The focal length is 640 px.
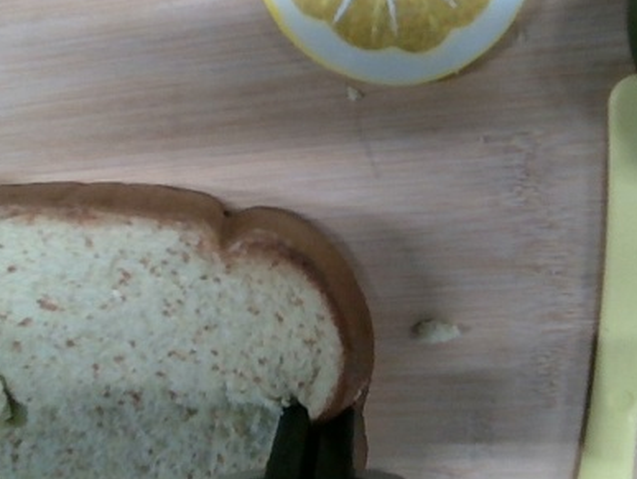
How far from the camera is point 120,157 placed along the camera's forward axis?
157 millimetres

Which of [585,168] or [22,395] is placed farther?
[22,395]

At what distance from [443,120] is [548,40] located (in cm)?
2.8

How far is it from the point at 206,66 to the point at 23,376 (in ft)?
0.294

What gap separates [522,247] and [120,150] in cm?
9.9

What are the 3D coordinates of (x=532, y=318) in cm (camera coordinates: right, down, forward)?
(5.3, 1.9, 15.5)

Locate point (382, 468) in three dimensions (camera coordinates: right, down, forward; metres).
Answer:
(0.018, 0.064, 0.181)

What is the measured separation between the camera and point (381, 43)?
13.2 cm

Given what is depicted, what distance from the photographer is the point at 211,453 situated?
0.162 metres

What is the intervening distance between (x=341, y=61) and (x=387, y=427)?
0.325ft

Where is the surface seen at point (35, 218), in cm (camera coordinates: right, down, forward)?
(-6.3, -0.5, 14.7)

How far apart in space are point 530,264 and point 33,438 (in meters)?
0.135

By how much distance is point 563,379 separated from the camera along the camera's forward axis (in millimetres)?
160

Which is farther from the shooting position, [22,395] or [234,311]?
[22,395]

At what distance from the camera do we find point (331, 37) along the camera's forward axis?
0.439ft

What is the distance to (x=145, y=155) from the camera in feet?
0.512

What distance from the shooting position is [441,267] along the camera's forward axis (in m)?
0.154

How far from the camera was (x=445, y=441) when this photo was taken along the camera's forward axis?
17.4 cm

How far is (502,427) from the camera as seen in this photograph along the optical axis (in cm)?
16.9

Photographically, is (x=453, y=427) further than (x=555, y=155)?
Yes

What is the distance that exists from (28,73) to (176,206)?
1.93 inches
